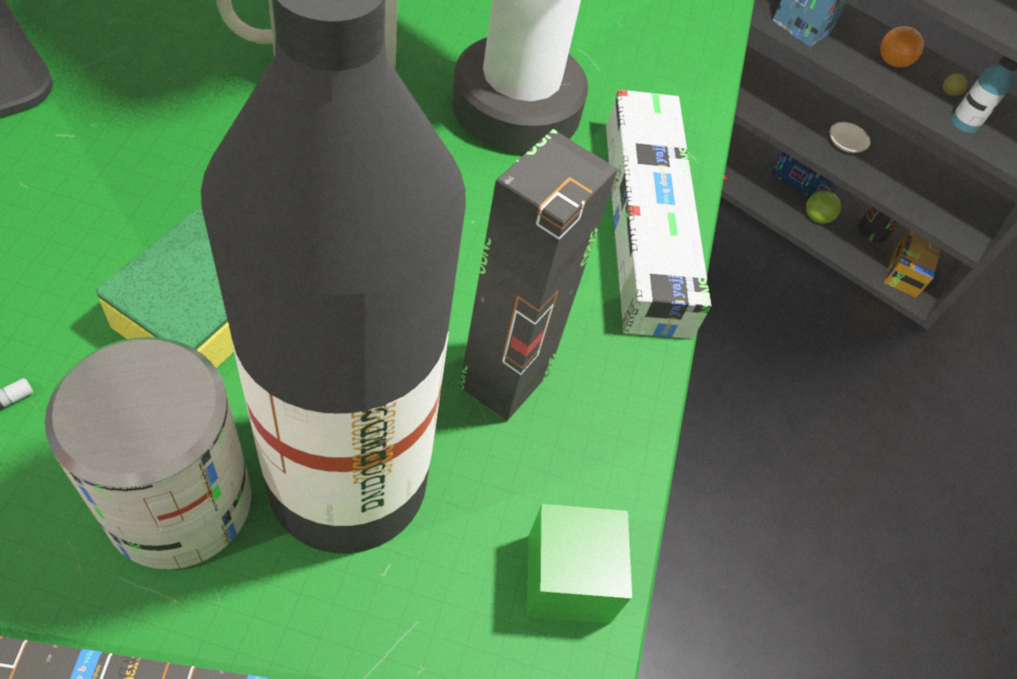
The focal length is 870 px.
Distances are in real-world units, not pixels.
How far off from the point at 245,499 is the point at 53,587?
0.101 meters

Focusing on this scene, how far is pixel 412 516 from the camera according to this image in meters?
0.473

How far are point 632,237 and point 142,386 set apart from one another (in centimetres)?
31.4

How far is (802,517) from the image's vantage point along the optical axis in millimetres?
1456

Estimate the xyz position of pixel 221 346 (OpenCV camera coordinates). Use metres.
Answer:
(-0.165, 0.004, 0.503)

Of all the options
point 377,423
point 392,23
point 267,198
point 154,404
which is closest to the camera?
point 267,198

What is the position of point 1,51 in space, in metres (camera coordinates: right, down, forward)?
(-0.358, -0.204, 0.618)

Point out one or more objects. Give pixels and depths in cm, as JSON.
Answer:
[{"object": "can", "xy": [152, 450], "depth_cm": 36.5}, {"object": "cube", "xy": [578, 564], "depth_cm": 43.1}]

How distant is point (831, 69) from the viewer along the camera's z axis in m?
1.518

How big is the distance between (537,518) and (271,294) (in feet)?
0.745

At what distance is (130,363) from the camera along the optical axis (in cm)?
38.6

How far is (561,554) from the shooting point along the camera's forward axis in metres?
0.432

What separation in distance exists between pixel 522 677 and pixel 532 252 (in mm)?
214

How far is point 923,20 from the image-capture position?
2.314m

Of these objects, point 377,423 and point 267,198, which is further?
point 377,423

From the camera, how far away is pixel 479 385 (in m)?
0.511

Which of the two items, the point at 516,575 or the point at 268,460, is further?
the point at 516,575

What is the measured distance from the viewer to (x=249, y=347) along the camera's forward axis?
0.317 metres
